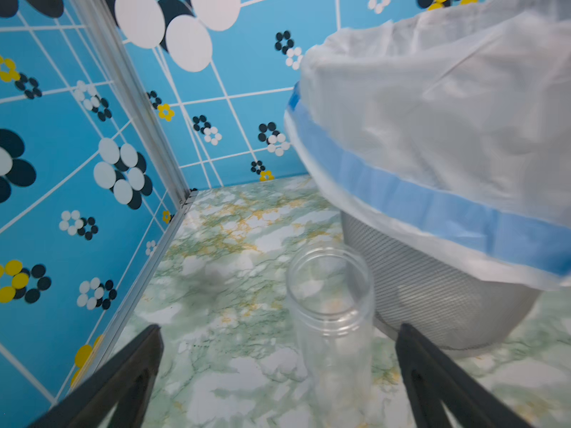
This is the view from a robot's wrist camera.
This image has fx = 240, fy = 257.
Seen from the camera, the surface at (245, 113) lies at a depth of 535 millimeters.
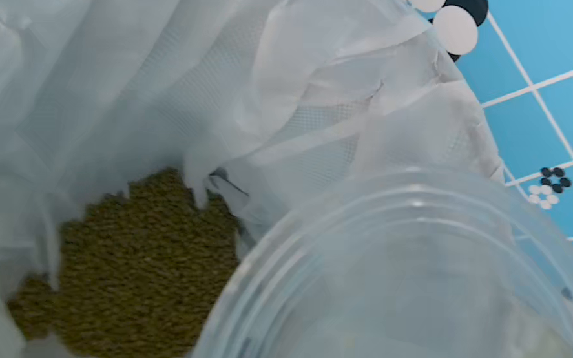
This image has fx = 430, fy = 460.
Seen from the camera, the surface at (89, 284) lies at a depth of 388 millimeters.
